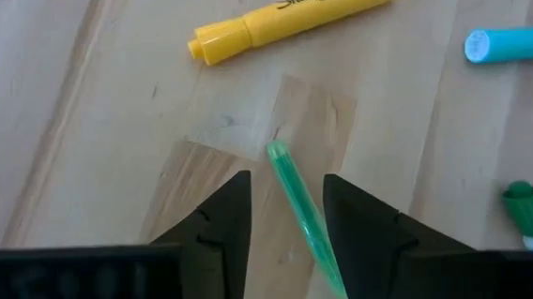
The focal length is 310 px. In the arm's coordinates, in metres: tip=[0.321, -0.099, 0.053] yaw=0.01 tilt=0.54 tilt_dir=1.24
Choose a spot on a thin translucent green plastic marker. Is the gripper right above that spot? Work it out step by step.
Thin translucent green plastic marker: pixel (303, 215)
Going straight down, the gripper lands at: (269, 184)
Gap right in the image ≈ 0.015 m
Gap up in the image ≈ -0.014 m
Image right, in the arm's axes = (cos(yaw), sin(yaw)) = (cos(0.01), sin(0.01)) = (1.000, 0.010)
Image up, in the arm's axes = (-sin(yaw), cos(yaw)) = (-0.010, 1.000)
Move = gap right · image right + gap up · image up = 0.015 · (1.000, 0.010) + (-0.014) · (-0.010, 1.000) = (0.015, -0.014) m
Goal = tip + move = (0.321, -0.099) + (0.015, -0.014) = (0.336, -0.113) m
Length of the move = √(0.015² + (-0.014)²) = 0.021 m
Lined up (within 0.02 m)? 0.021 ≥ 0.02, so no
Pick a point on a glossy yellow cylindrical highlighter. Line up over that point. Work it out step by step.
Glossy yellow cylindrical highlighter: pixel (300, 10)
Going straight down, the gripper lands at: (269, 184)
Gap right in the image ≈ 0.011 m
Gap up in the image ≈ 0.080 m
Image right, in the arm's axes = (cos(yaw), sin(yaw)) = (cos(0.01), sin(0.01)) = (1.000, 0.010)
Image up, in the arm's axes = (-sin(yaw), cos(yaw)) = (-0.010, 1.000)
Move = gap right · image right + gap up · image up = 0.011 · (1.000, 0.010) + 0.080 · (-0.010, 1.000) = (0.010, 0.080) m
Goal = tip + move = (0.321, -0.099) + (0.010, 0.080) = (0.331, -0.019) m
Length of the move = √(0.010² + 0.080²) = 0.081 m
Lined up to begin with (within 0.02 m)? 0.081 ≥ 0.02, so no
